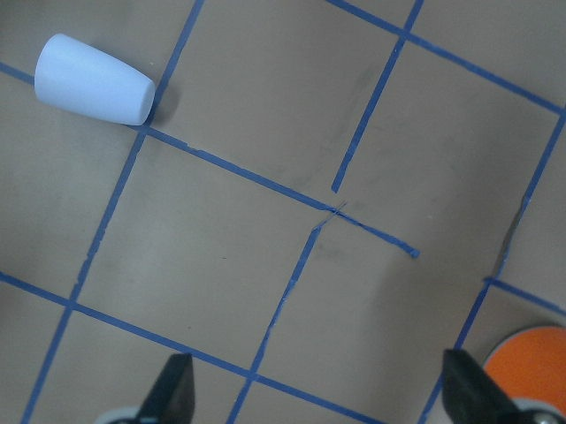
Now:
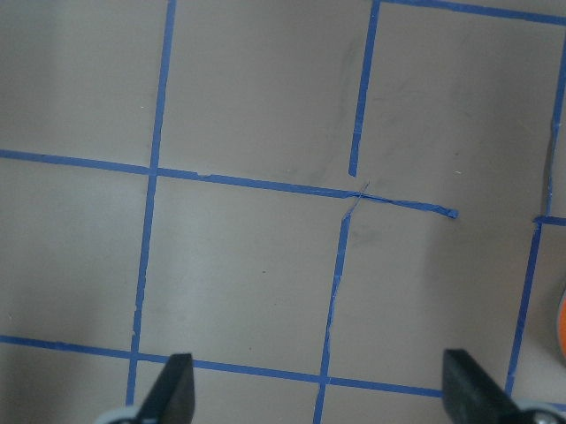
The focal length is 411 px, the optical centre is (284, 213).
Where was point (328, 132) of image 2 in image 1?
[323, 144]
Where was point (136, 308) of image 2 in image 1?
[87, 258]
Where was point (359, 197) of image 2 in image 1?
[334, 213]
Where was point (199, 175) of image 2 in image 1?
[188, 146]
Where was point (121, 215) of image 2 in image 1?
[99, 163]
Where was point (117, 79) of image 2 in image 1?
[135, 28]
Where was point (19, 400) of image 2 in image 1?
out of view
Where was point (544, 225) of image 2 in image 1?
[491, 287]
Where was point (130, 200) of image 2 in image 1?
[112, 150]
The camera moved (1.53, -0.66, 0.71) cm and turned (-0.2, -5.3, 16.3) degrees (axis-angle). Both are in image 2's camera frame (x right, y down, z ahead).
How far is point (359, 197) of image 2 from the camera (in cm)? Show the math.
Same point in image 1: (334, 213)
Lens distortion: small
Without the rotation = (334, 213) rotated by (0.2, 5.3, -16.3) degrees = (370, 192)
Shift in x = 370 − 359 = 11 px
Pixels from centre = 370 − 284 = 86 px
Depth = (focal length × move right − pixels from centre × move ahead) ÷ shift = (411 × 1.53 − 86 × 0.71) ÷ 11 = (628.83 − 61.06) ÷ 11 = 567.77 ÷ 11 = 51.6 cm
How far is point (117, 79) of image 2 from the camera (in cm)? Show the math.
Same point in image 1: (135, 28)
Lens distortion: small
Without the rotation = (135, 28) rotated by (0.2, 5.3, -16.3) degrees = (132, 75)
Shift in x = 132 − 117 = 15 px
Pixels from centre = 132 − 284 = -152 px
Depth = (focal length × move right − pixels from centre × move ahead) ÷ shift = (411 × 1.53 − (-152) × 0.71) ÷ 15 = (628.83 − (-107.92)) ÷ 15 = 736.75 ÷ 15 = 49.1 cm
